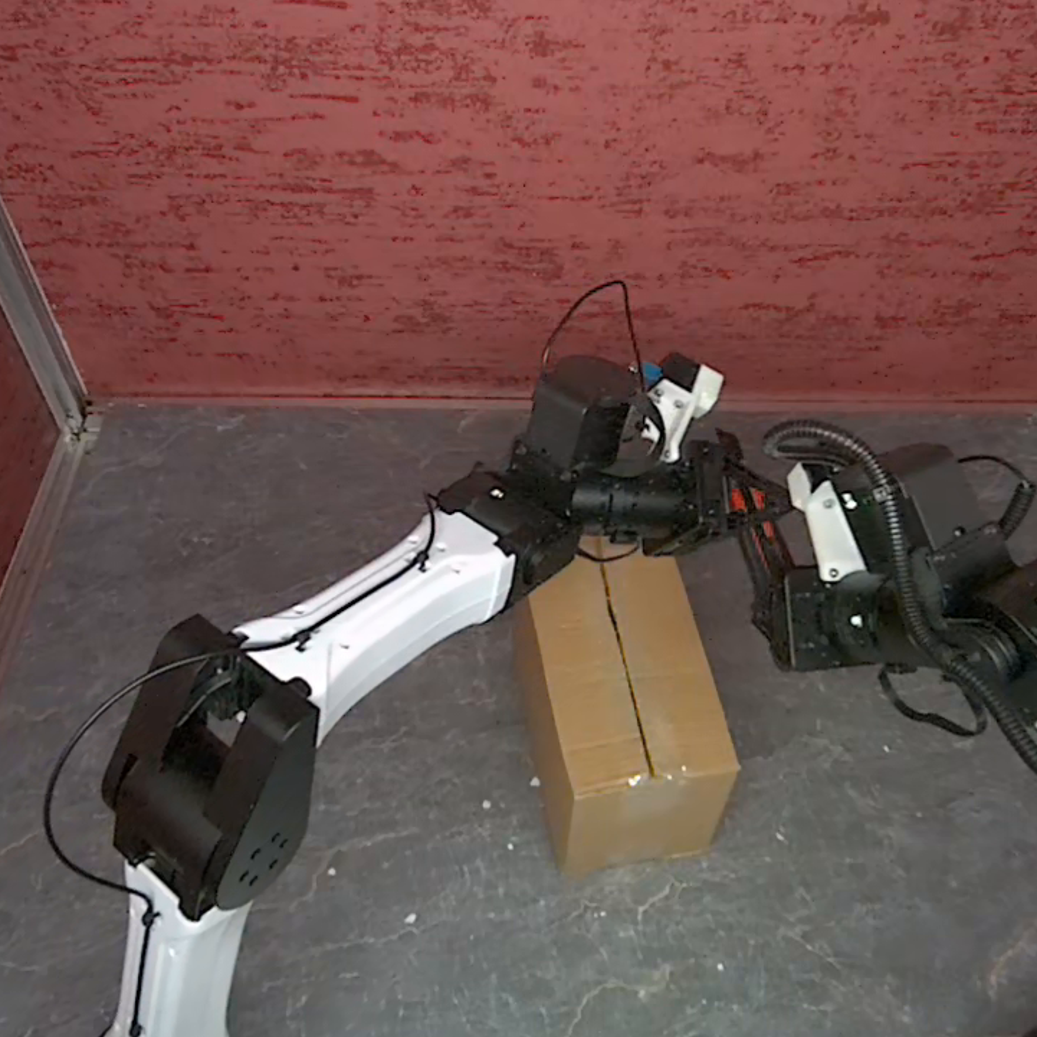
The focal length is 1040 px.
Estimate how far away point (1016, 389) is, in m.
1.252
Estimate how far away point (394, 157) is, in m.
1.001
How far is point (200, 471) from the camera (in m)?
1.178
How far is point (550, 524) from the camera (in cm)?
66.8
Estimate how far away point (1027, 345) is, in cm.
120.0
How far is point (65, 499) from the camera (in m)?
1.172
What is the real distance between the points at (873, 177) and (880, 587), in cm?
56.6
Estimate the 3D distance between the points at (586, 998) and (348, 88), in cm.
80.8
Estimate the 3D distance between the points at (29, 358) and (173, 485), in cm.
22.7
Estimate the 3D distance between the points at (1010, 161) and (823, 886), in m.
0.706
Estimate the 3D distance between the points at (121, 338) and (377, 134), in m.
0.417
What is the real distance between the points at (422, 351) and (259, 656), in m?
0.722
